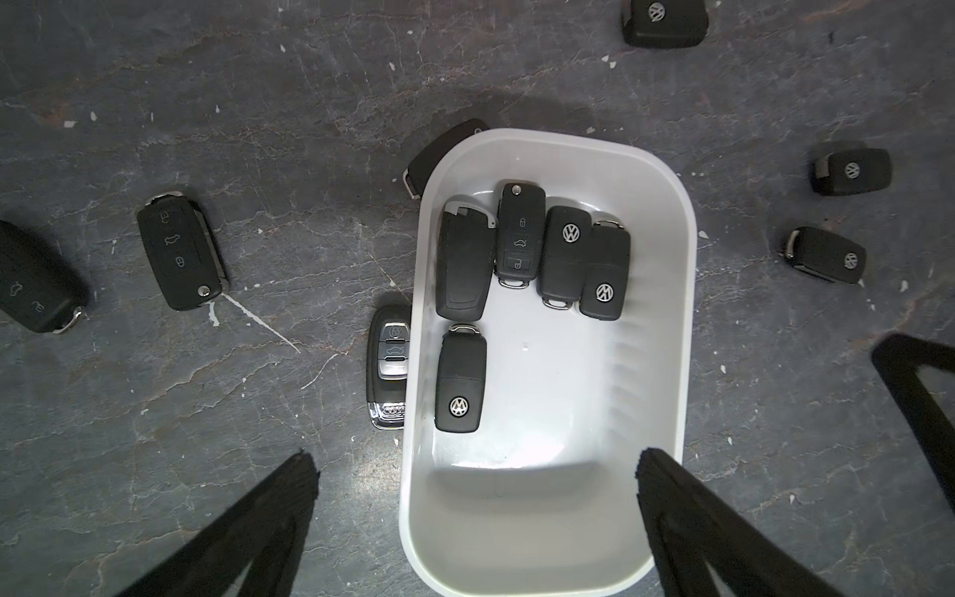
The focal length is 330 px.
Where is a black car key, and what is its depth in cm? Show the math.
Pixel: (174, 231)
Opposite edges: (160, 195), (200, 305)
Size in pixels = sqrt((200 - 160)^2 + (305 - 195)^2) = 117 px
Actual size: about 6.8 cm
Distance = focal length * actual size / size in pixels = 330 * 6.8 / 117 = 19.2 cm
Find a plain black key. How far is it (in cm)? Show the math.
Pixel: (568, 220)
Opposite edges: (542, 254), (586, 261)
Size in pixels = sqrt((586 - 542)^2 + (261 - 254)^2) = 45 px
Actual size: about 3.2 cm
Distance = focal length * actual size / size in pixels = 330 * 3.2 / 45 = 23.5 cm
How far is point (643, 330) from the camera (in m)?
0.24
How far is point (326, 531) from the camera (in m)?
0.23
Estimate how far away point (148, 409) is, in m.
0.22
